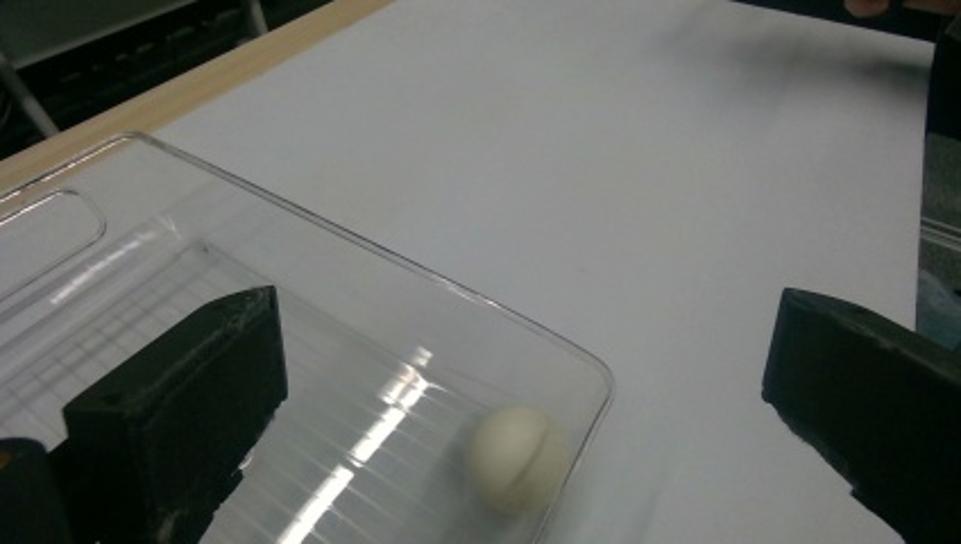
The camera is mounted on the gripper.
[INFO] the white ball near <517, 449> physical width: 37 mm
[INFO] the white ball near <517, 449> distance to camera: 177 mm
